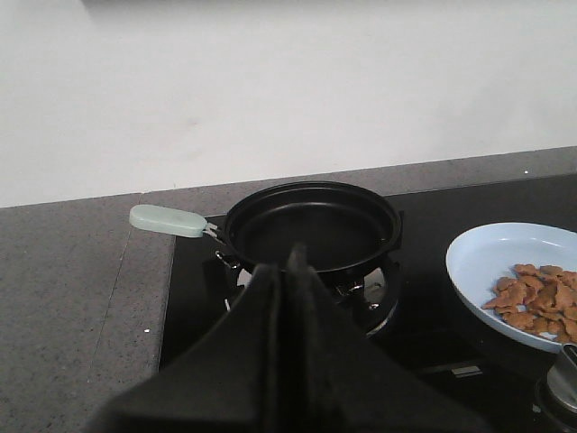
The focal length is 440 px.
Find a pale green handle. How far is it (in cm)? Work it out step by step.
Location: (147, 216)
Edge pixels: (130, 214), (206, 227)
Size in the image = sqrt((206 - 130)^2 + (227 - 214)^2) = 77 px
Actual size ≈ 6.4 cm
Distance from the camera = focal length * actual size / size in the image = 440 * 6.4 / 77 = 36.6 cm
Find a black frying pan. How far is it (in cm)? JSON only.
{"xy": [347, 225], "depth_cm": 45.0}
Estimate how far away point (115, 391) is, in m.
0.379
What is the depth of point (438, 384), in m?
0.354
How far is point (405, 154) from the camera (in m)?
0.719
